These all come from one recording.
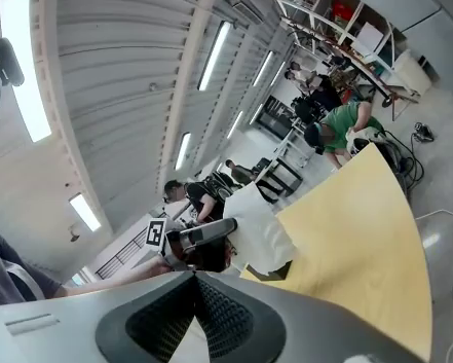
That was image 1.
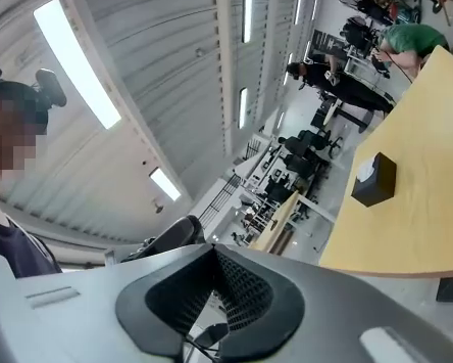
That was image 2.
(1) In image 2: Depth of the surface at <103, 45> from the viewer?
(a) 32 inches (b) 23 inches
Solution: a
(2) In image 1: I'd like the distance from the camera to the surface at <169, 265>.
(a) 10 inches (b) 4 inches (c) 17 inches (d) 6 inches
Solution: a
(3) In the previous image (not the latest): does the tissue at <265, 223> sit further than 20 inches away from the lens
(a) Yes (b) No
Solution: b
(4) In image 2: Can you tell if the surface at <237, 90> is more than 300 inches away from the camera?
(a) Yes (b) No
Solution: b
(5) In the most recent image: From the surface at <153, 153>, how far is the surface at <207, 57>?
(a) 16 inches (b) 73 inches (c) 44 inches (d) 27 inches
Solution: b
